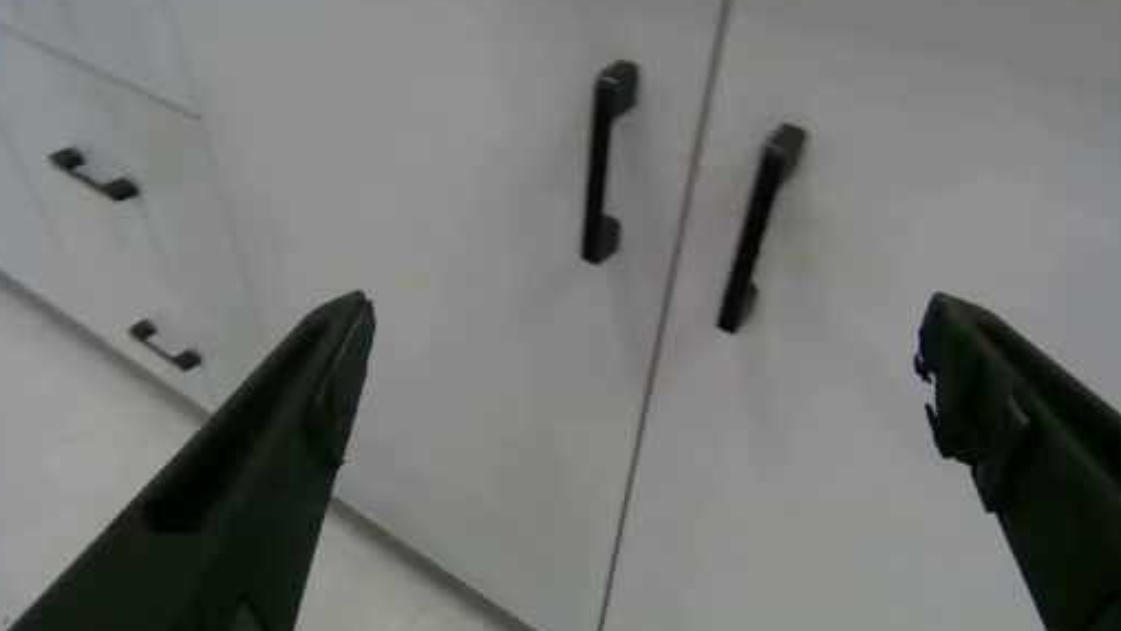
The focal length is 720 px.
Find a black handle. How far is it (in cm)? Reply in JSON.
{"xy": [786, 144], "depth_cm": 27.3}
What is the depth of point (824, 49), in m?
0.261
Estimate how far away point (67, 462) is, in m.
0.919
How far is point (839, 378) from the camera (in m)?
0.335
